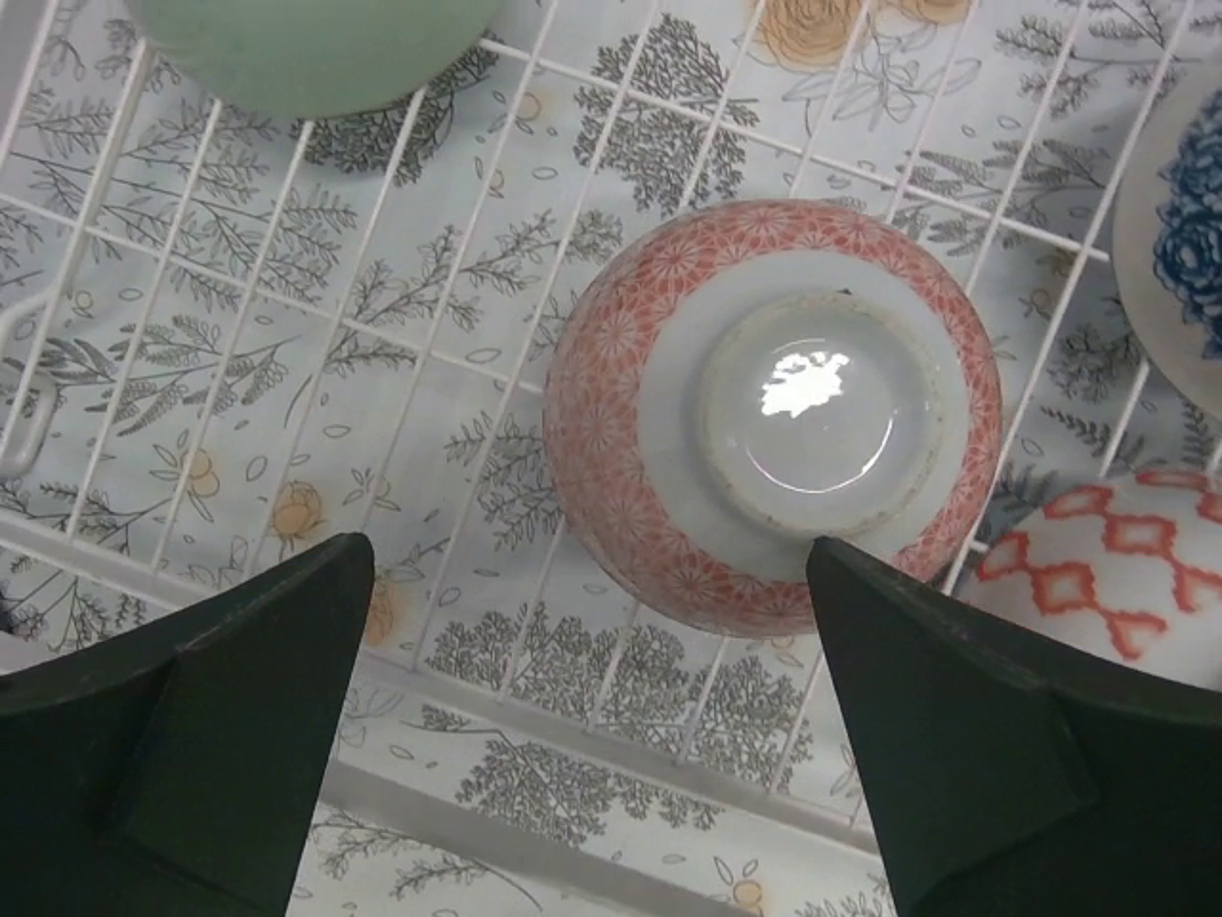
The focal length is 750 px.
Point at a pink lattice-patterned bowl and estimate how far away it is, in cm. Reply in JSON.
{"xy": [774, 409], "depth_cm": 14.2}
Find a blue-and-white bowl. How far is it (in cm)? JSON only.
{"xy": [1188, 251], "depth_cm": 17.7}
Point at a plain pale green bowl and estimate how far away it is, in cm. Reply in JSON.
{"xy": [316, 29], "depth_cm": 17.6}
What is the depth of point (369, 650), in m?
0.26
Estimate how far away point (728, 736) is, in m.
0.25
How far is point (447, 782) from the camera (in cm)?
25.6
